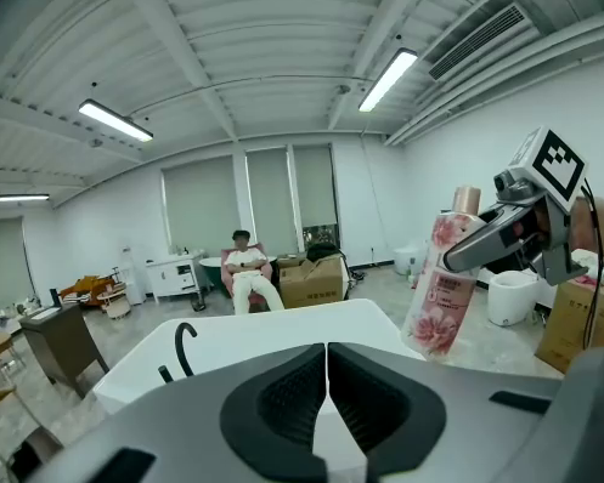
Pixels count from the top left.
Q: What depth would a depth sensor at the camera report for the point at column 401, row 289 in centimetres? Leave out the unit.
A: 239
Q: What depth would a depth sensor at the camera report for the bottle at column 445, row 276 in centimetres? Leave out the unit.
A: 16
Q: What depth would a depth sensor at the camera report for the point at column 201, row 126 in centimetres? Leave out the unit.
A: 264
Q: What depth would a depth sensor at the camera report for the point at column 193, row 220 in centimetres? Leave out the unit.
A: 336
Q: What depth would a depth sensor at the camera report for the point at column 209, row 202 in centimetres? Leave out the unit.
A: 336
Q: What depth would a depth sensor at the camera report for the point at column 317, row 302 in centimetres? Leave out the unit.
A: 210
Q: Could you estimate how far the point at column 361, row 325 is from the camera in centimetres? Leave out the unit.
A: 92
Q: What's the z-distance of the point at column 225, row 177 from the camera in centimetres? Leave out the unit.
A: 334
